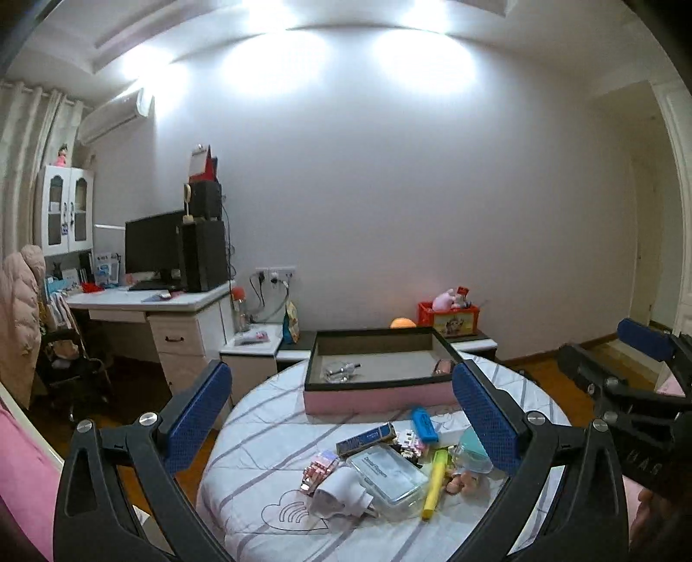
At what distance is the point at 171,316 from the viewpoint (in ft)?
3.337

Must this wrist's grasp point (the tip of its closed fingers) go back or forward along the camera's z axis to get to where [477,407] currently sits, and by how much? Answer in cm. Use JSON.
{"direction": "back", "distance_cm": 5.1}

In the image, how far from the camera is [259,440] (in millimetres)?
316

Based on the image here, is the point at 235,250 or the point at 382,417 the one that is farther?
the point at 235,250

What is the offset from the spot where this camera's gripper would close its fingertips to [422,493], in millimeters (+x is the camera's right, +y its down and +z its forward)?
(87, 183, 74)

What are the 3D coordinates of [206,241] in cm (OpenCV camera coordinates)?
(-67.0, -21.6, 121.9)

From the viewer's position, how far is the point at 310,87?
131.1 cm

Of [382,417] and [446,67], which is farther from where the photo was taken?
[446,67]

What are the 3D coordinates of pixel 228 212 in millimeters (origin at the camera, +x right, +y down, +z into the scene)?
(-665, -435, 1459)

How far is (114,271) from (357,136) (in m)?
1.963

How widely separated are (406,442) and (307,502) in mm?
146

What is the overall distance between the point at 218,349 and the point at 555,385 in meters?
2.111

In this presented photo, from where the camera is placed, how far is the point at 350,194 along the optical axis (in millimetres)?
1443

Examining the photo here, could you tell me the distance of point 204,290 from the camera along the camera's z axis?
1223 millimetres

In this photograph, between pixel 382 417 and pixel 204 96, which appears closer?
pixel 382 417

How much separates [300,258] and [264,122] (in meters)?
0.882

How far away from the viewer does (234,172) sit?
1.415m

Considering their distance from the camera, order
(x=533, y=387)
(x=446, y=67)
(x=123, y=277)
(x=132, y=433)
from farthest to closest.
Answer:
1. (x=123, y=277)
2. (x=446, y=67)
3. (x=533, y=387)
4. (x=132, y=433)

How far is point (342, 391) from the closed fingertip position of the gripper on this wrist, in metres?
0.280

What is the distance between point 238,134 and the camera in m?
1.369

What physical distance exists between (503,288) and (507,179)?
73.4 centimetres

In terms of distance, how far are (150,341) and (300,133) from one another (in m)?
1.859

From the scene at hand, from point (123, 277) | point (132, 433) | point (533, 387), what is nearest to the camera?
point (132, 433)

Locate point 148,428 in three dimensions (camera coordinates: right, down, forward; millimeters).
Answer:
(-56, 42, 55)

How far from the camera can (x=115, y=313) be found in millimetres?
1018

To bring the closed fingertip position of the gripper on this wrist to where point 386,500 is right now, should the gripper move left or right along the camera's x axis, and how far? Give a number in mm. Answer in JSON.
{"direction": "right", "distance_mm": 47}

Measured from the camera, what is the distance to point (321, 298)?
155.5cm
